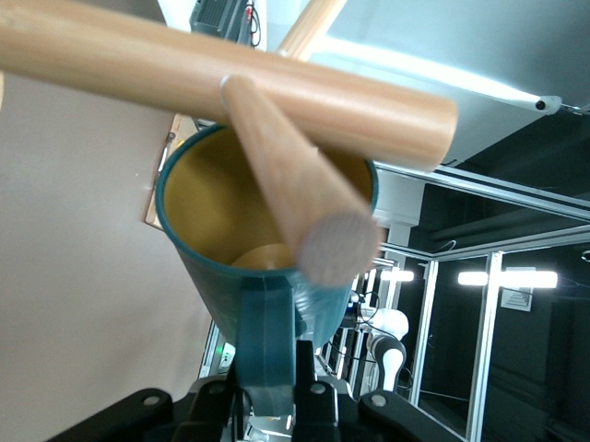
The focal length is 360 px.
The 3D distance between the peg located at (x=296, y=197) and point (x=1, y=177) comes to 346mm.
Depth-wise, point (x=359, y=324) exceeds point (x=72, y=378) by 693mm.
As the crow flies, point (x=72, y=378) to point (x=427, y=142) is 599mm.
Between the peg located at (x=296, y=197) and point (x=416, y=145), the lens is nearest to the peg located at (x=296, y=197).
